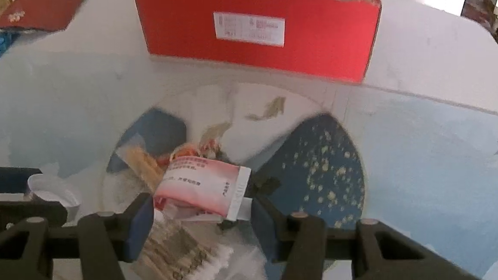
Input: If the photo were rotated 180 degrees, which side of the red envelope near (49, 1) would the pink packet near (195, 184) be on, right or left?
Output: left
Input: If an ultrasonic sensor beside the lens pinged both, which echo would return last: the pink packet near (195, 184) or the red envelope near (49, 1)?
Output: the red envelope
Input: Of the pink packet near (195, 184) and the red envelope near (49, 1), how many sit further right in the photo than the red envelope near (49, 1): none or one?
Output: one
